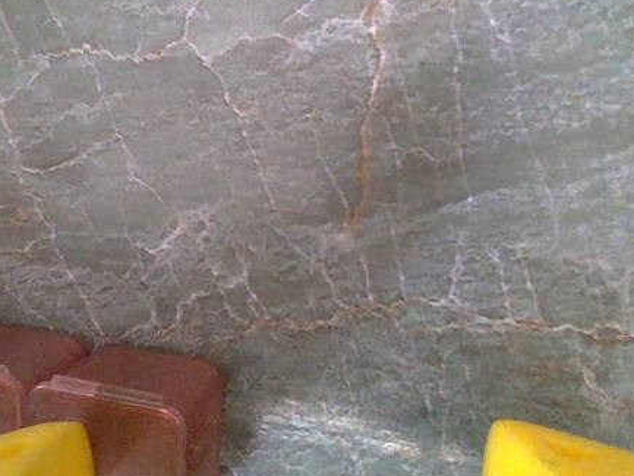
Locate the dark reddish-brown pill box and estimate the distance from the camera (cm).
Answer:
[106, 429], 9.0 cm

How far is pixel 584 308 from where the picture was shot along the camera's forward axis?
9.5cm

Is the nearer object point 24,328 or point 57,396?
point 57,396

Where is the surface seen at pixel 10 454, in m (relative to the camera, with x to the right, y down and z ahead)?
(-0.041, 0.029, 0.075)

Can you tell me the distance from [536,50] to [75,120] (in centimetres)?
8.1

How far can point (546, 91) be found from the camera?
0.295 ft

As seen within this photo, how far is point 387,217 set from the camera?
0.321 ft

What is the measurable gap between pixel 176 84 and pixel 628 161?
75 mm

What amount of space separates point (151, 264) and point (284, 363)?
0.031 m

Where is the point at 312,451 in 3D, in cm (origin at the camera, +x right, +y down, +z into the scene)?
(-0.1, 4.1, 10.9)

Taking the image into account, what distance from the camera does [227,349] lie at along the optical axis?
108 mm

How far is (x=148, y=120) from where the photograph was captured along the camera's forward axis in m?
0.102

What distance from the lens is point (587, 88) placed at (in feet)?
0.291

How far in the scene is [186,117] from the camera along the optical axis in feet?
0.330

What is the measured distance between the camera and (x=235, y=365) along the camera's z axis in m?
0.109
